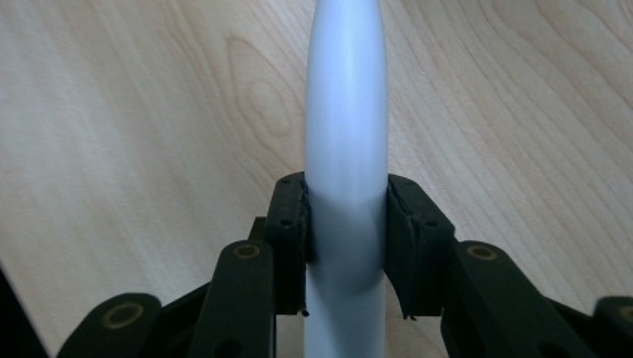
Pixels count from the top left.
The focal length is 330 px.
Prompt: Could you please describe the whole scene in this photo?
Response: A black two-fingered gripper is holding a smooth, white, elongated object between its jaws. Beneath it is a light-coloured surface with a wood-grain pattern, and there is a dark area in the lower left corner.

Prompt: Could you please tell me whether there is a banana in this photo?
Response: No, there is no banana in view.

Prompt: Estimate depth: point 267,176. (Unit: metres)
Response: about 0.128 m

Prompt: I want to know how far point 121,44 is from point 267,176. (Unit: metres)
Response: about 0.080 m

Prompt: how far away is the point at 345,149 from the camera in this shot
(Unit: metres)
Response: about 0.086 m

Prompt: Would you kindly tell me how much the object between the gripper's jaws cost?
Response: I'm sorry, but I can't tell its price from the photo.

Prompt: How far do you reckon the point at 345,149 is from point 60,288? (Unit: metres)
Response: about 0.134 m

